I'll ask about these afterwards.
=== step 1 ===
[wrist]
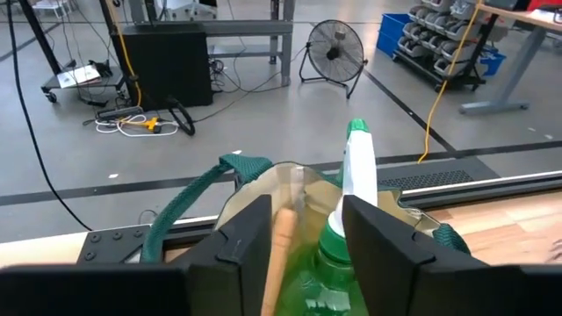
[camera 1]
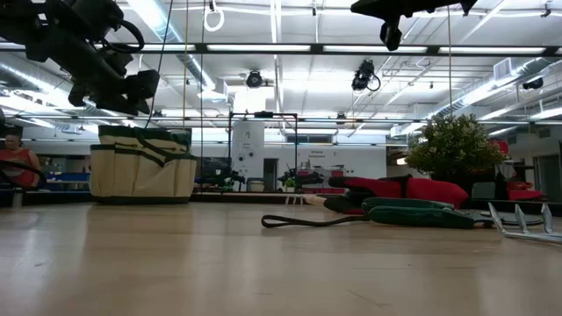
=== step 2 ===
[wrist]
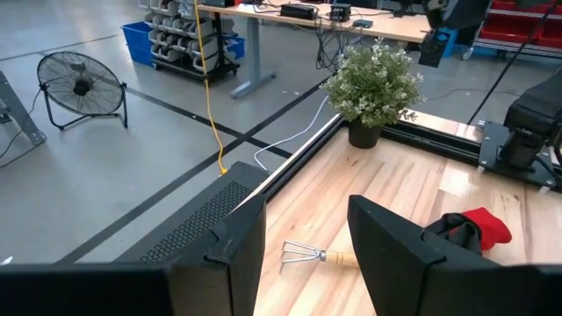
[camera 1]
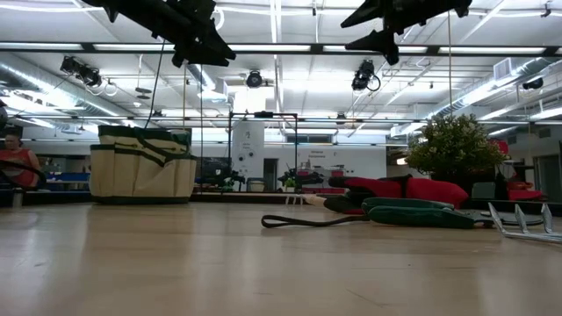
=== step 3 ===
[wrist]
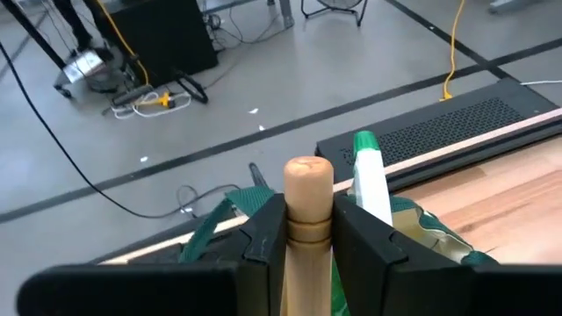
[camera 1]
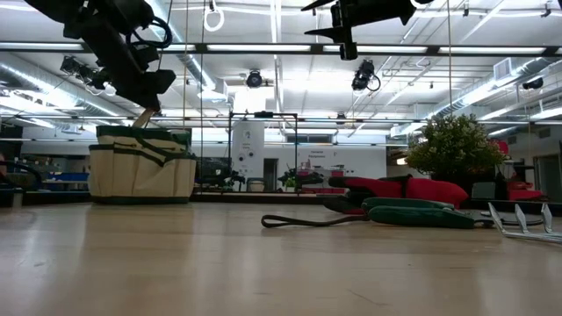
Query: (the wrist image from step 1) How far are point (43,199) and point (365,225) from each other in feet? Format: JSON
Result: {"value_ft": 6.2}
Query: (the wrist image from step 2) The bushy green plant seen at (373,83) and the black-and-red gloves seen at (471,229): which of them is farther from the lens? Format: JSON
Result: {"value": "bushy green plant"}
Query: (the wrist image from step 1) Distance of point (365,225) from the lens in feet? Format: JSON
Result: {"value_ft": 0.3}
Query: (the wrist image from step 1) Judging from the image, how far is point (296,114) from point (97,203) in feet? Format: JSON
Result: {"value_ft": 4.9}
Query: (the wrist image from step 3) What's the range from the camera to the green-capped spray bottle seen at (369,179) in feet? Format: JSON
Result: {"value_ft": 0.5}
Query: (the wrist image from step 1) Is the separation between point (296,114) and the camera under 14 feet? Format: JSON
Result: {"value": true}
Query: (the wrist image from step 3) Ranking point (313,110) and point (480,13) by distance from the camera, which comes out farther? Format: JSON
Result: {"value": "point (480,13)"}
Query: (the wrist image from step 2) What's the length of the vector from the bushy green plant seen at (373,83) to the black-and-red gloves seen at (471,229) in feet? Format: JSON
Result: {"value_ft": 1.0}
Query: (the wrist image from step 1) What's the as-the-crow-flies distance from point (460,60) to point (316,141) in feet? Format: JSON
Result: {"value_ft": 5.6}
